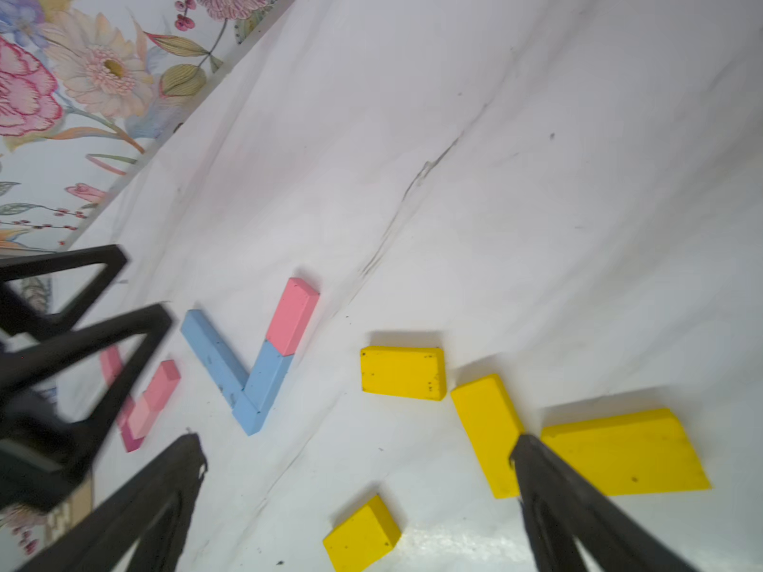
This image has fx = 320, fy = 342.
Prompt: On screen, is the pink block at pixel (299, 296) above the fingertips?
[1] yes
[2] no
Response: [1] yes

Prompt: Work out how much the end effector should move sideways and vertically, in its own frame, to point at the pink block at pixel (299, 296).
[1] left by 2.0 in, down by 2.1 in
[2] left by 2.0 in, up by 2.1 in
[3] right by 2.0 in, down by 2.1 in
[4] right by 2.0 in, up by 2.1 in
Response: [1] left by 2.0 in, down by 2.1 in

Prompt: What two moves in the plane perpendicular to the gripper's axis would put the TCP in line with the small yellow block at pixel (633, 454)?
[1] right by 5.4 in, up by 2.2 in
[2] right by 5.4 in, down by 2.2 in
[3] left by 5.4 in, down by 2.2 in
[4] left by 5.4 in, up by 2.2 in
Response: [2] right by 5.4 in, down by 2.2 in

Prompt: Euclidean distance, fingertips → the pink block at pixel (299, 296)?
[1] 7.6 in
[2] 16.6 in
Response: [1] 7.6 in

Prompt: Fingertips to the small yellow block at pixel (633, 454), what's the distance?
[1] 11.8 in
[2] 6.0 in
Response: [2] 6.0 in

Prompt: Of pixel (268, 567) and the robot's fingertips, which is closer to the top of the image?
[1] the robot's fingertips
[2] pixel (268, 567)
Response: [1] the robot's fingertips

